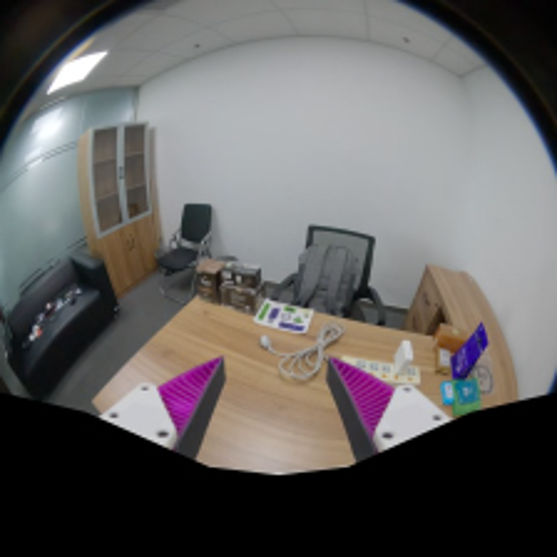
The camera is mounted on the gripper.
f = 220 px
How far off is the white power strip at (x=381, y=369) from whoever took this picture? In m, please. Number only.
0.55
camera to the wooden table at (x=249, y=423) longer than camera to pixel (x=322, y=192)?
No.
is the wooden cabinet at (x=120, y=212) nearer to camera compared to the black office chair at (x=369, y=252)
No.
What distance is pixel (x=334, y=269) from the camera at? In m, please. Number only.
1.14
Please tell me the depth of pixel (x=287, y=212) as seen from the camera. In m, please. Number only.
1.75
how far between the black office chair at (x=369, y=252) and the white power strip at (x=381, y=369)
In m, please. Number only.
0.80
